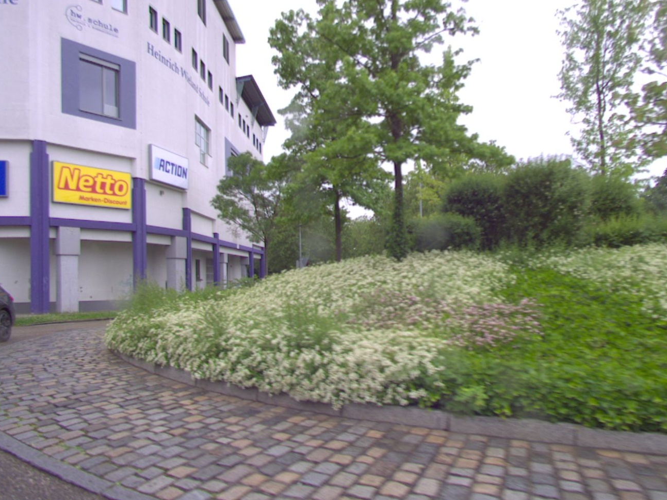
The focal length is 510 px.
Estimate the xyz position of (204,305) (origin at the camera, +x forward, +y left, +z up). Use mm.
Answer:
(7256, 1785, -763)

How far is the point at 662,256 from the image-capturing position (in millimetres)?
7096

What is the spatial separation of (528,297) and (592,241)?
14.0ft

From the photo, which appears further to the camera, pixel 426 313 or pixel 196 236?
pixel 196 236

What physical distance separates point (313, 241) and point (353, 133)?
58.0m

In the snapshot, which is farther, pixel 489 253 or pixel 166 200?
pixel 166 200

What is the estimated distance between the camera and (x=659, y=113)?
779cm

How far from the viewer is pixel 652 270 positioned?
681cm

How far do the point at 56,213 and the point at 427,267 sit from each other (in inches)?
884

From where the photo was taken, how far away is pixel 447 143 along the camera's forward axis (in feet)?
26.3

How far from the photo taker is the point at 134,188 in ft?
92.7

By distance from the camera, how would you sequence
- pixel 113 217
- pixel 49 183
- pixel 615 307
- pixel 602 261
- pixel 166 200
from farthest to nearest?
pixel 166 200 > pixel 113 217 > pixel 49 183 > pixel 602 261 > pixel 615 307

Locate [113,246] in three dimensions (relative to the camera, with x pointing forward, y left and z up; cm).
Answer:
(2921, 1217, 21)

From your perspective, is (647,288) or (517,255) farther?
(517,255)

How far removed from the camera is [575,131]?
17.7m

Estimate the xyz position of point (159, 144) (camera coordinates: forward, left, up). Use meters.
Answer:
(29.66, 9.78, 5.81)

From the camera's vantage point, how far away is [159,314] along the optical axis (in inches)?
279

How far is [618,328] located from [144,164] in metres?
27.3

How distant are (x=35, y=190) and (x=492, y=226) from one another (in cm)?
2144

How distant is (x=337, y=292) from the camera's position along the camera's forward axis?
7525mm

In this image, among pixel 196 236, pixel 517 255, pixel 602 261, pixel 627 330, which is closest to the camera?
pixel 627 330

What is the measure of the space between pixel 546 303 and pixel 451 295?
3.61 feet

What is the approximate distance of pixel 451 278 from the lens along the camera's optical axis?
23.0ft
